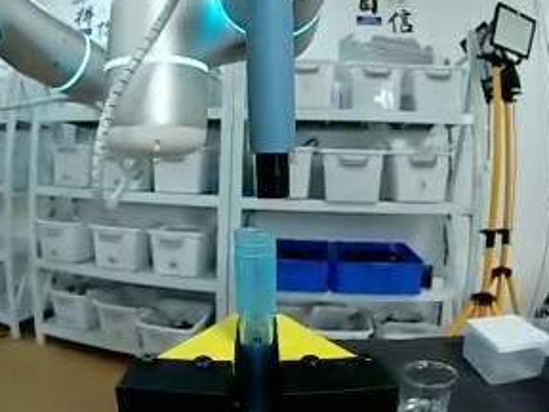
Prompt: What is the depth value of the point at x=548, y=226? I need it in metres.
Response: 2.215 m

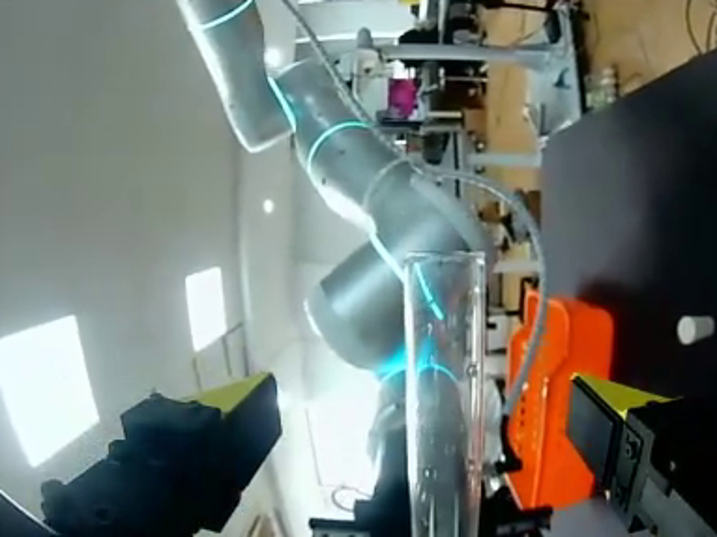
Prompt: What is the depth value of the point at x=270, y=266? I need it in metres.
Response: 4.573 m

